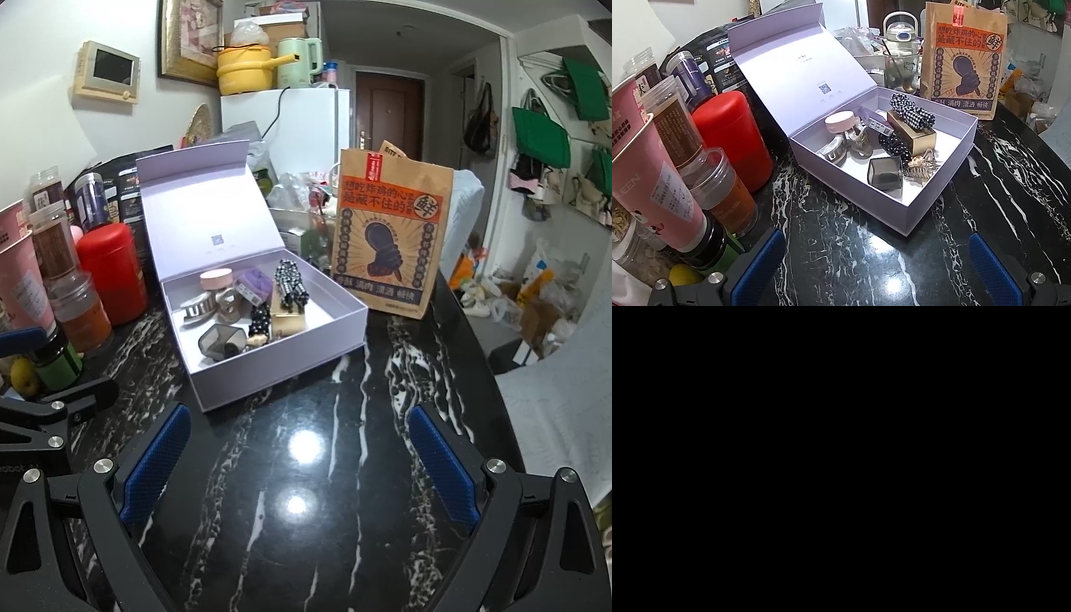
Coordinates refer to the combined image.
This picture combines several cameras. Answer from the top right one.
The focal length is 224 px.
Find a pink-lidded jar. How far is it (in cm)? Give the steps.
Position in the image: (841, 123)
Edge pixels: (826, 126), (854, 117)
Apparent span = √((854 - 826)² + (126 - 117)²) = 29 px
Actual span ≈ 4.9 cm
Depth = focal length · actual span / apparent span = 224 · 4.9 / 29 = 37.8 cm
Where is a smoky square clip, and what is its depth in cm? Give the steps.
Position in the image: (884, 174)
Edge pixels: (867, 174), (903, 172)
Apparent span = √((903 - 867)² + (174 - 172)²) = 36 px
Actual span ≈ 4.8 cm
Depth = focal length · actual span / apparent span = 224 · 4.8 / 36 = 29.9 cm
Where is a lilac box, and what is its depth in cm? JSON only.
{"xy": [934, 195], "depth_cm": 28.7}
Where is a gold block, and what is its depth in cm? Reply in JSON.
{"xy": [912, 134], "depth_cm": 34.3}
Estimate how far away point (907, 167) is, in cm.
32.4
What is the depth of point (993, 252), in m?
0.083
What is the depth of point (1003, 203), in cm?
28.2
